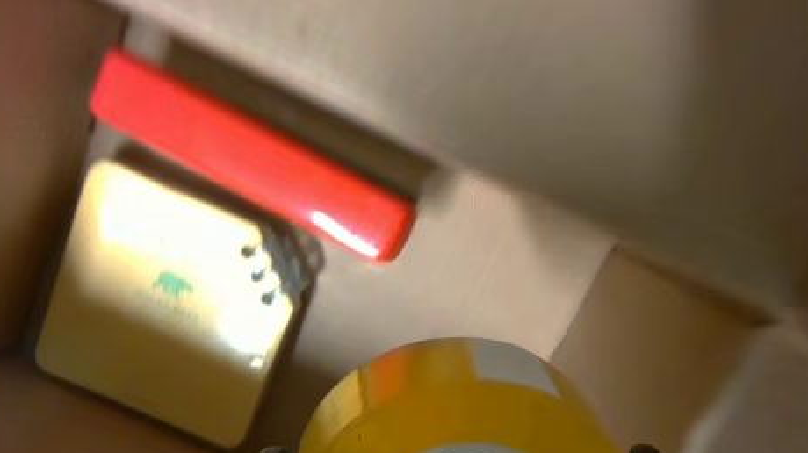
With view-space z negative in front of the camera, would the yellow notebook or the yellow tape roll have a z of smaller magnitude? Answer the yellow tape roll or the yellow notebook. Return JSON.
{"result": "the yellow tape roll"}
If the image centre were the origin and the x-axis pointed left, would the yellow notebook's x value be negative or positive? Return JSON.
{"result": "positive"}
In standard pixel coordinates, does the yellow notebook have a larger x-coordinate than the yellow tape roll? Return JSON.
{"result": "no"}
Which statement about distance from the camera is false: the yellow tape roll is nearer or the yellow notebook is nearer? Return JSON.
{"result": "the yellow notebook is nearer"}
